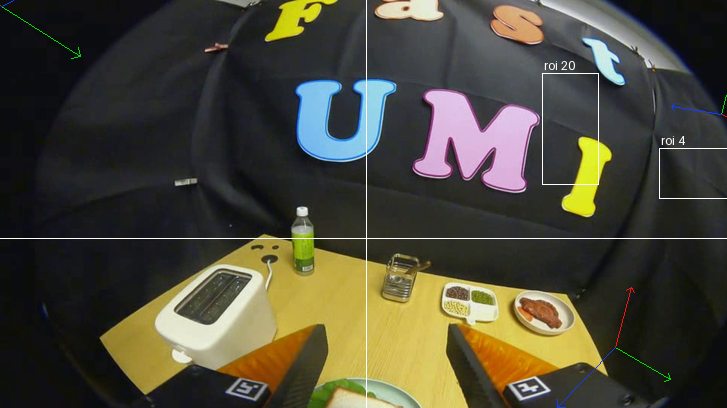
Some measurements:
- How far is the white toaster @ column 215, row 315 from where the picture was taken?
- It's roughly 26.3 cm from the lens.
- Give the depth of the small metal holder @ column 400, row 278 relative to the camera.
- The depth is 56.9 cm.
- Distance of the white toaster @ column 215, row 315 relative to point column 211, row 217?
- The distance is about 79.9 cm.
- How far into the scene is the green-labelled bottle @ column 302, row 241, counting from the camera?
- Around 64.2 cm.
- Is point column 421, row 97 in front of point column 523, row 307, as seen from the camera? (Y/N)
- N.
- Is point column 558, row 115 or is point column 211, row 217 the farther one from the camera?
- Point column 211, row 217.
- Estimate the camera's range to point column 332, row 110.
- Around 73.8 cm.
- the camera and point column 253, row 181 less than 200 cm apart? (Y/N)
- Y.
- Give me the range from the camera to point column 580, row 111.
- Close to 49.9 cm.
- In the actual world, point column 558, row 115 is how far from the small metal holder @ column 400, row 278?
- Estimated: 72.8 cm.
